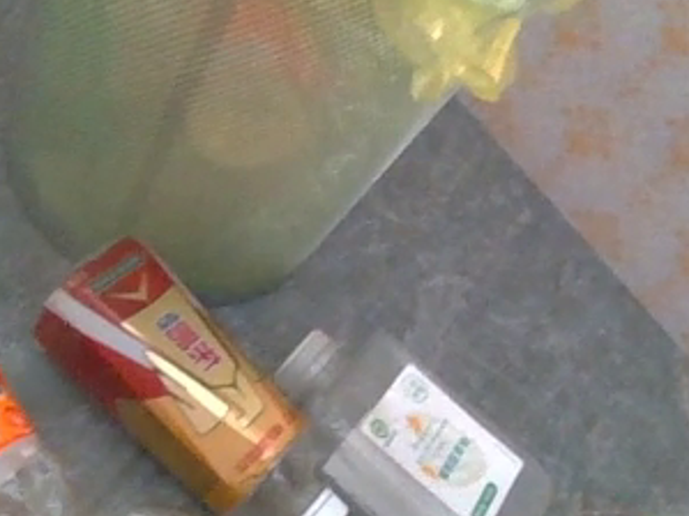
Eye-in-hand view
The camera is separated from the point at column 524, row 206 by 75.3 centimeters.
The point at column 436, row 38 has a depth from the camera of 35.1 centimeters.
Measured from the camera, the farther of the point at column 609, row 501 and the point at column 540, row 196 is the point at column 540, row 196.
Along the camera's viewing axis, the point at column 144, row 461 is 46.9 centimeters out.
